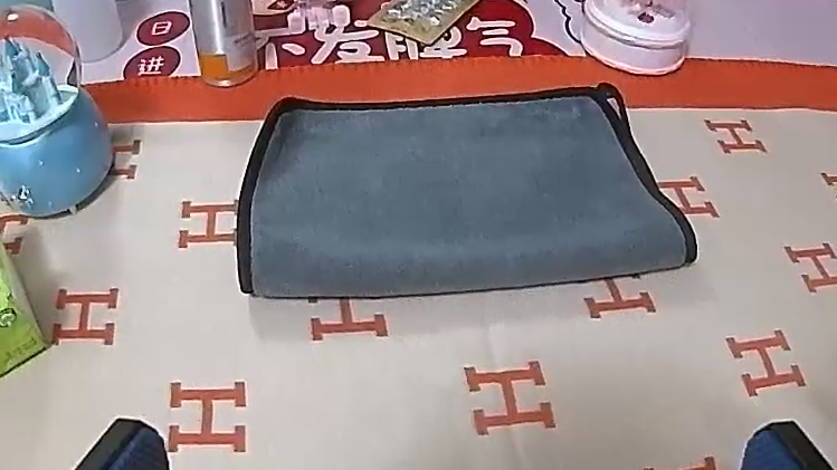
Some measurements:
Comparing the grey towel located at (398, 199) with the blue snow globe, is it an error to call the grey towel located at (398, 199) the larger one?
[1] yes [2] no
2
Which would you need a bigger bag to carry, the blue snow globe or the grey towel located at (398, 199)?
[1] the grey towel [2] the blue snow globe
1
